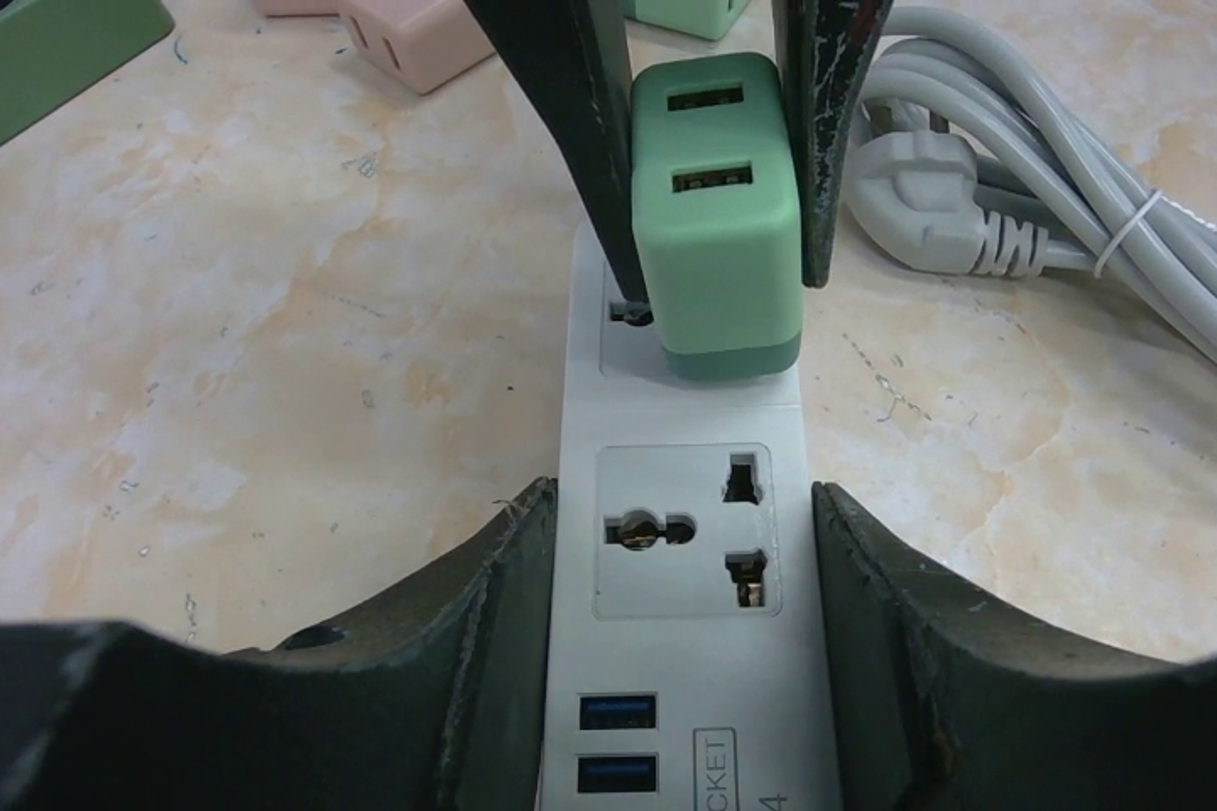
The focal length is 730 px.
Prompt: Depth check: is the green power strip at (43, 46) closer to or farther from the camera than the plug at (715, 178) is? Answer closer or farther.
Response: farther

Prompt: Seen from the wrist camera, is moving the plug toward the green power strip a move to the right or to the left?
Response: left

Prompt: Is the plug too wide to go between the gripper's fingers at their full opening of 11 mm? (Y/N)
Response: Y

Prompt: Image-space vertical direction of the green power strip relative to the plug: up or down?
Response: up

